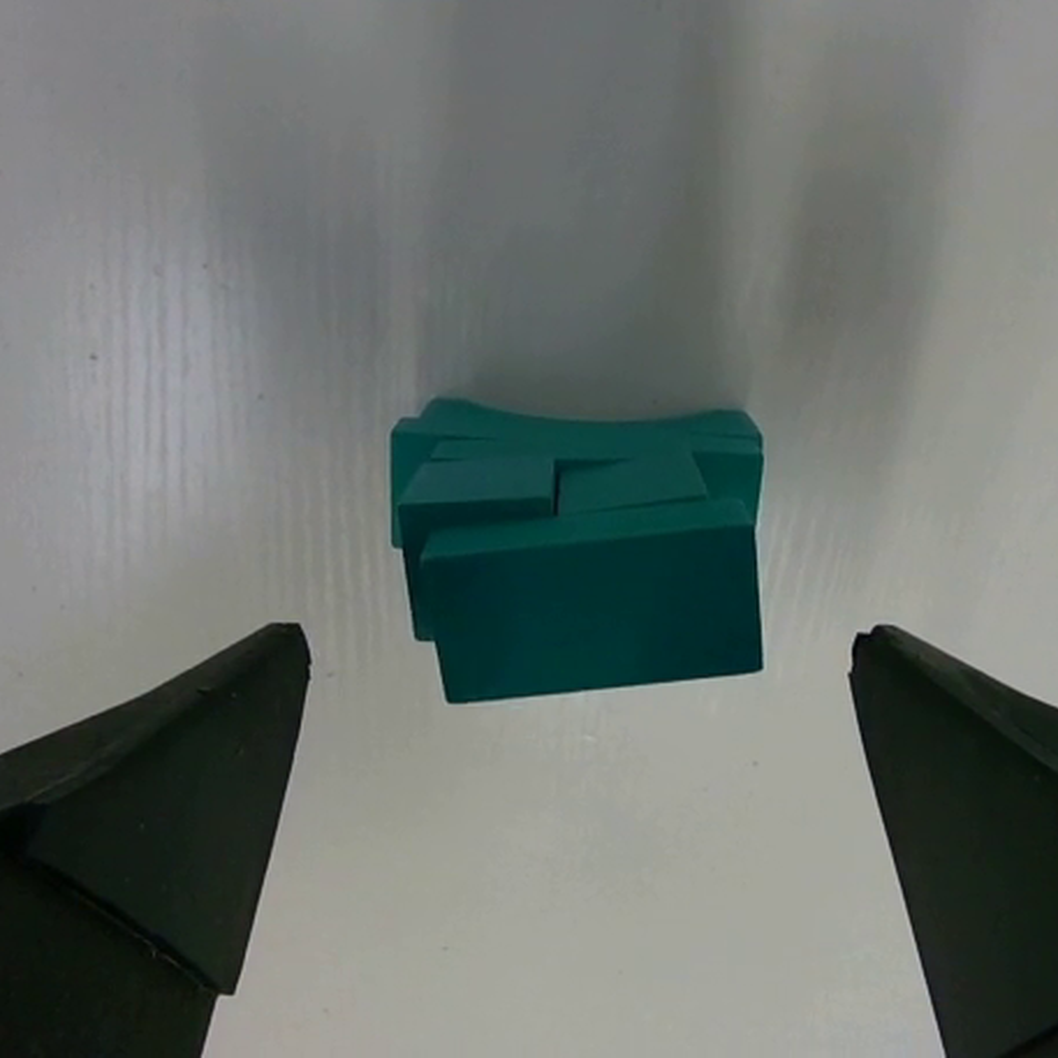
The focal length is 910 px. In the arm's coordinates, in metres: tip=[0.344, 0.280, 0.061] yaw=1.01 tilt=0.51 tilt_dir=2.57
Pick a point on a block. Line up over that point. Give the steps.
Block: pixel (612, 596)
Spot straight below the gripper: (578, 646)
Offset right in the image ≈ 0.005 m
Offset up in the image ≈ 0.013 m
Image right, in the arm's axes = (cos(yaw), sin(yaw)) = (cos(1.01), sin(1.01)) = (0.532, 0.847)
Image up, in the arm's axes = (-sin(yaw), cos(yaw)) = (-0.847, 0.532)
Move = offset right · image right + offset up · image up = 0.005 · (0.532, 0.847) + 0.013 · (-0.847, 0.532) = (-0.008, 0.011) m
Goal = tip + move = (0.344, 0.280) + (-0.008, 0.011) = (0.336, 0.291) m
Distance to move = √((-0.008)² + 0.011²) = 0.014 m
Lined up before the move (within 0.02 m)? 0.014 < 0.02, so yes
